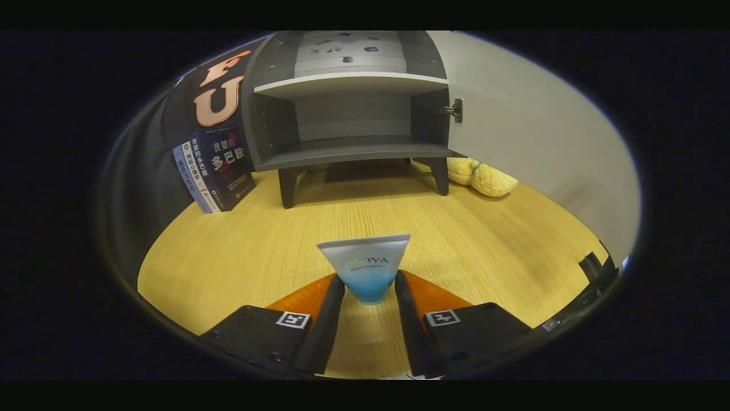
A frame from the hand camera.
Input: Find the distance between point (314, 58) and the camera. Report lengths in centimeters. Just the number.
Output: 41.1
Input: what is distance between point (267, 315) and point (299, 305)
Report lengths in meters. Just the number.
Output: 0.028
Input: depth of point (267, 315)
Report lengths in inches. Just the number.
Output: 2.7
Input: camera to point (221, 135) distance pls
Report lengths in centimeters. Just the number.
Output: 34.1
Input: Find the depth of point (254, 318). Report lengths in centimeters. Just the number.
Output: 6.2
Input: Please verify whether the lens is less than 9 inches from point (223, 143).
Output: no
